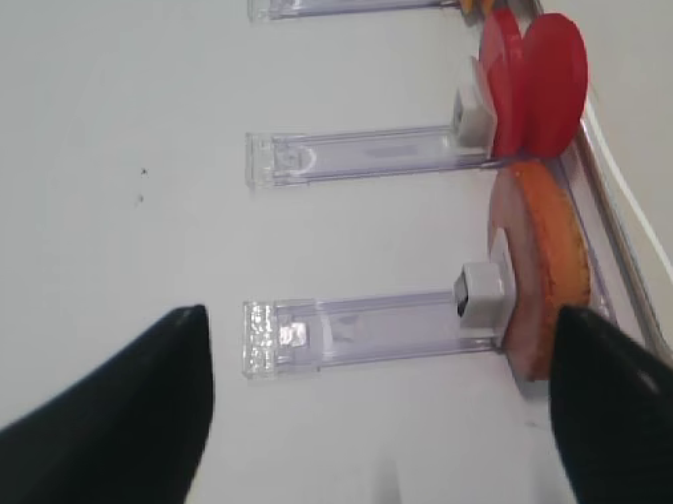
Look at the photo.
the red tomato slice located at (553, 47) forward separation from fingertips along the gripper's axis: 243 mm
